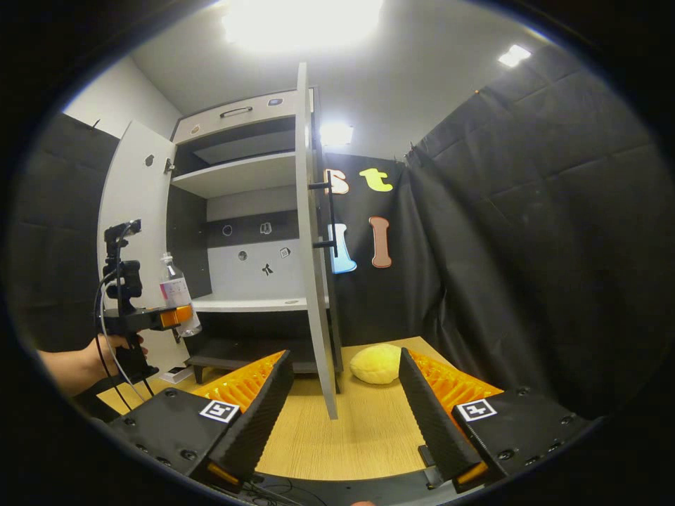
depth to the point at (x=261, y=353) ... 25 in
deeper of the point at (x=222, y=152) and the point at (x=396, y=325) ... the point at (x=396, y=325)
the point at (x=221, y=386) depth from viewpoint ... 3 in
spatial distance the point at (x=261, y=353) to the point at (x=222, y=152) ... 32 in
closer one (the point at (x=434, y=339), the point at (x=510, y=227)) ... the point at (x=510, y=227)
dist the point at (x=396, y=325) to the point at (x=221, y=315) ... 35 in
